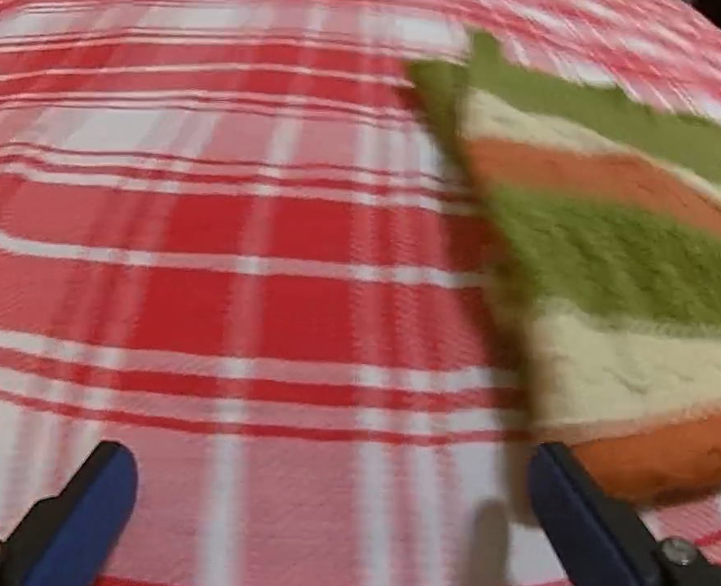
Quick check: how far is pixel column 85, row 568 from pixel column 455, row 565 in m? A rough figure will do.
Answer:
around 0.09 m
Calculate the distance from pixel column 526, row 248 to pixel column 479, row 227. (in m) A rough figure will do.
Answer:
around 0.05 m
I want to know how far pixel column 526, row 248 is from the camera. (in m) A rough figure will do.
Answer:
around 0.15 m
What's nearer the camera in this picture, pixel column 455, row 565 or pixel column 479, row 227?
Answer:
pixel column 455, row 565
For this photo, is pixel column 718, row 561 or pixel column 415, row 73 closer to the camera?
Answer:
pixel column 718, row 561
Estimate the camera's range to pixel column 85, row 568. (in m) A rough figure will do.
Answer:
around 0.08 m
